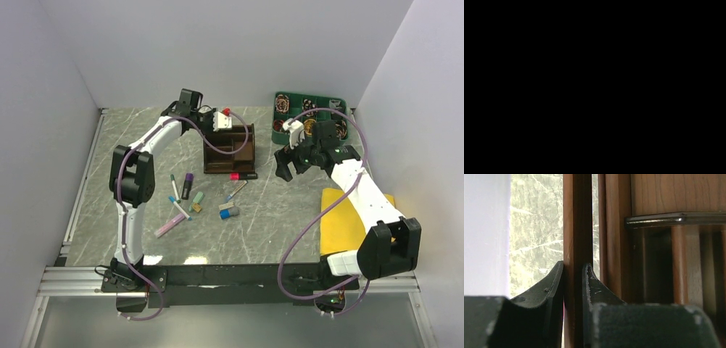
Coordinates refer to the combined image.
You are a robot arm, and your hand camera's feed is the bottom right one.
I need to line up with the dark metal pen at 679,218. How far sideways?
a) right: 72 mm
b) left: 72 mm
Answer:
a)
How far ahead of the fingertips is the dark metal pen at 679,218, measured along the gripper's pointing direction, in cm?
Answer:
1.2 cm.
